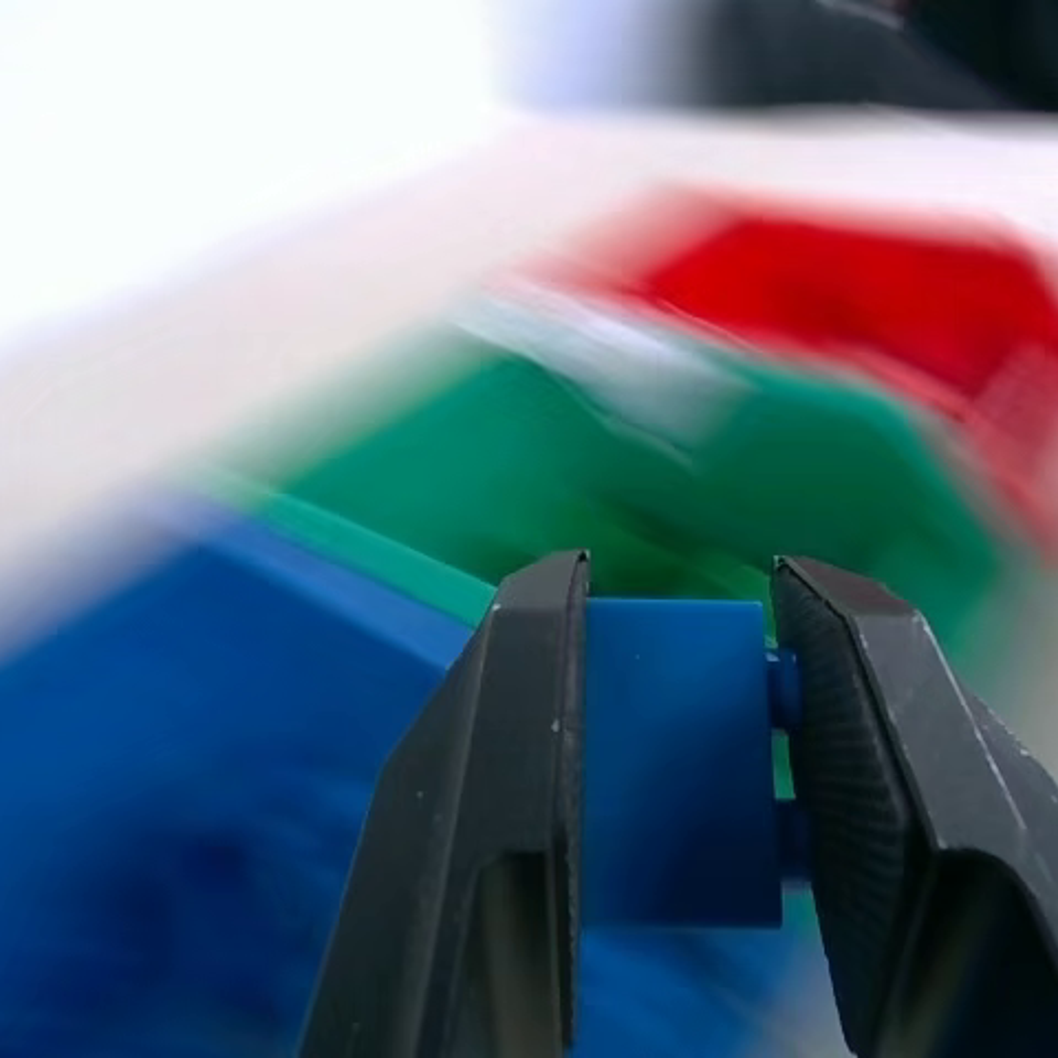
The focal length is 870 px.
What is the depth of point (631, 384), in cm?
25.8
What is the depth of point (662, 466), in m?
0.260
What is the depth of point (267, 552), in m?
0.192
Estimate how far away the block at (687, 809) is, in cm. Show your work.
Physical size ~ 3.1 cm
Opposite edges: (685, 924), (692, 600)
Size in the image = sqrt((692 - 685)**2 + (924 - 600)**2) = 324 px
Depth = focal length * physical size / size in the image = 870 * 3.1 / 324 = 8.3 cm
